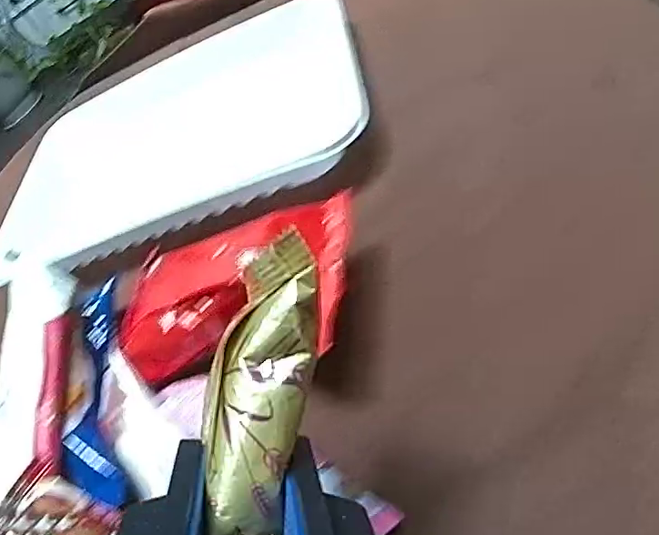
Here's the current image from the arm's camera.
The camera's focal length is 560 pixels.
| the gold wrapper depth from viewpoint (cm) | 10.2 |
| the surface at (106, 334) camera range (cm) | 25.9 |
